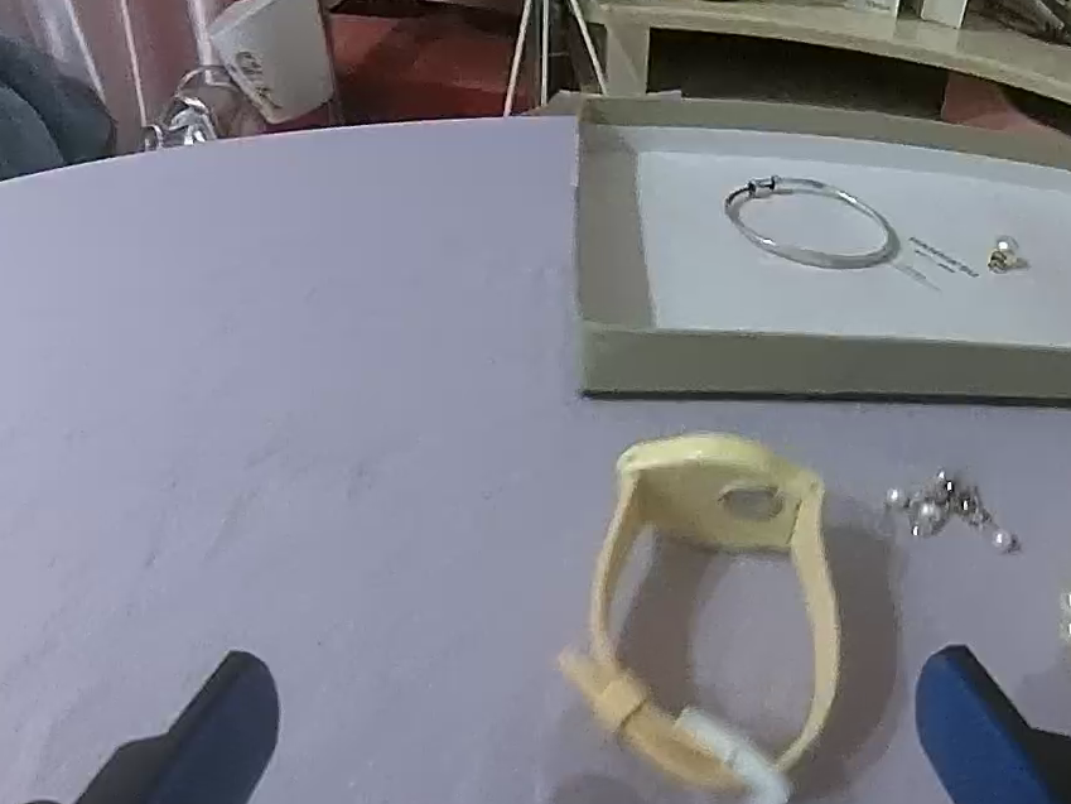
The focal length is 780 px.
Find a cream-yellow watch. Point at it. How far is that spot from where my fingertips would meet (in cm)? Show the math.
Where the fingertips would meet: at (597, 647), depth ≈ 13.1 cm
Cream-yellow watch: at (704, 490), depth ≈ 17.5 cm
Forward = object depth - fingertip depth = 17.5 - 13.1 = 4.4 cm
Right of the fingertips ≈ 2.4 cm
Down from the fingertips ≈ -2.5 cm
Distance = √(forward² + right² + down²) = √(4.4² + 2.4² + (-2.5)²) = 5.6 cm
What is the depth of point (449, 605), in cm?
18.3
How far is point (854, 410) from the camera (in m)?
0.234
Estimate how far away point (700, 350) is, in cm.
21.9
